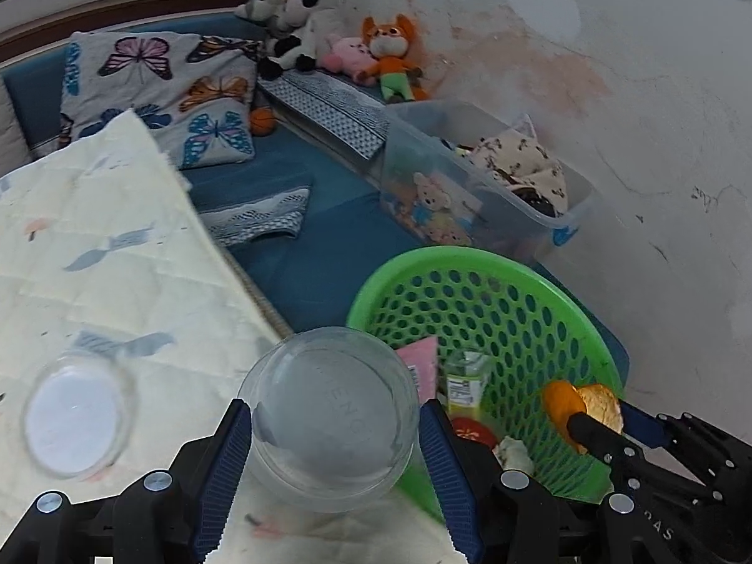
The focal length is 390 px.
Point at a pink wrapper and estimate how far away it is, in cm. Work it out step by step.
Position in the image: (418, 355)
Opposite edges: (415, 342), (436, 387)
Span in the image = √((436 - 415)² + (387 - 342)²) = 50 px
Actual span ≈ 5.7 cm
Depth = focal length · actual span / span in the image = 390 · 5.7 / 50 = 44.5 cm
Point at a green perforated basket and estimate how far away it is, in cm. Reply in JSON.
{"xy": [481, 301], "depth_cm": 39.1}
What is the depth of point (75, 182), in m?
0.345
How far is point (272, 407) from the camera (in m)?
0.152
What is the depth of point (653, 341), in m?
0.683
